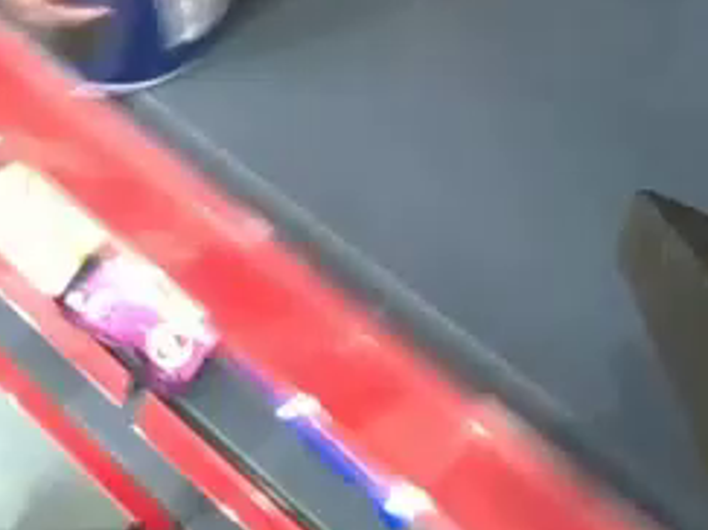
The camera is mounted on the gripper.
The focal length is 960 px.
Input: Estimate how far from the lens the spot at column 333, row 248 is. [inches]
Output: Approximately 10.0 in
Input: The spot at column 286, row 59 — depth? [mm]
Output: Approximately 280 mm
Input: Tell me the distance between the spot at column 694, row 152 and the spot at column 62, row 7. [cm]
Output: Approximately 16.8 cm
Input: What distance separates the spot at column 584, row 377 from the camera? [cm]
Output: Approximately 24.1 cm
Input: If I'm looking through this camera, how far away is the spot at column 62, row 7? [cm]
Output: Approximately 23.1 cm
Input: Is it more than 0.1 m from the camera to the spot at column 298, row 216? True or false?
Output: True
